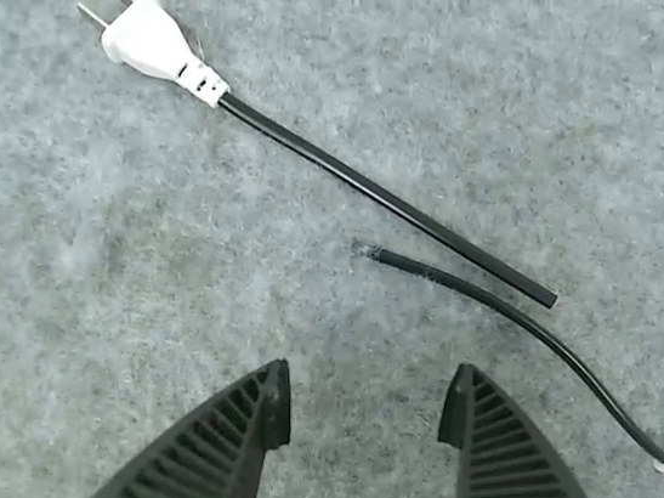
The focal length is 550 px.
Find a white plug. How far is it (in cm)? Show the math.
Location: (143, 37)
Endpoints: (133, 66), (179, 28)
Apparent size = √((179 - 133)² + (66 - 28)²) = 60 px
True size ≈ 1.9 cm
Distance from the camera = focal length × true size / apparent size = 550 × 1.9 / 60 = 17.4 cm
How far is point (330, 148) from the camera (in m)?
0.190
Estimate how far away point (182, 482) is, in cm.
9.2
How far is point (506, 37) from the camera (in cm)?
21.2
